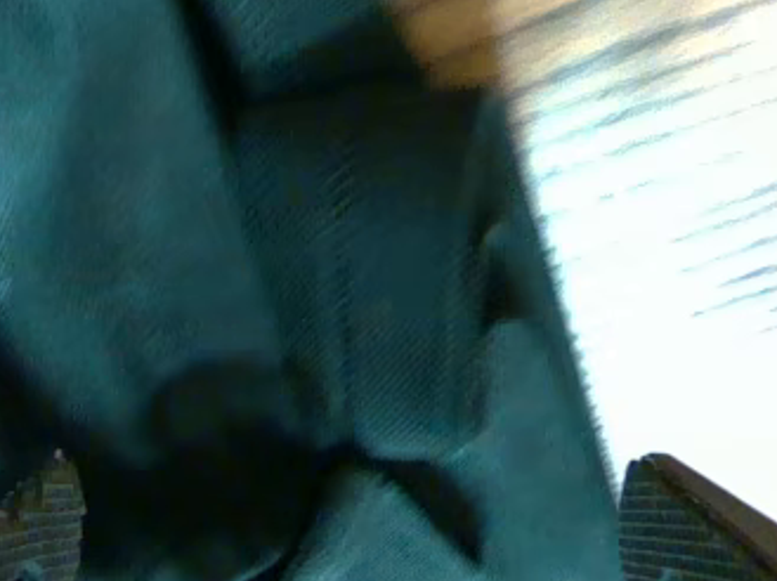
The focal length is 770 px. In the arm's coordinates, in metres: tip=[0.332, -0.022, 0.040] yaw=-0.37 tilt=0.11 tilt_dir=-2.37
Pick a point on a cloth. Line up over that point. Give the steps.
Cloth: at (53, 192)
Where the gripper would land: (357, 314)
Error right in the picture ~ -0.050 m
Error up in the picture ~ 0.018 m
Picture right, in the arm's axes = (cos(yaw), sin(yaw)) = (cos(-0.37), sin(-0.37)) = (0.932, -0.362)
Picture up, in the arm's axes = (-sin(yaw), cos(yaw)) = (0.362, 0.932)
Move = error right * picture right + error up * picture up = -0.050 * (0.932, -0.362) + 0.018 * (0.362, 0.932) = (-0.040, 0.035) m
Goal = tip + move = (0.332, -0.022) + (-0.040, 0.035) = (0.292, 0.013) m
Length of the move = sqrt((-0.040)**2 + 0.035**2) = 0.053 m
Lined up to begin with (within 0.02 m)? 0.053 >= 0.02, so no
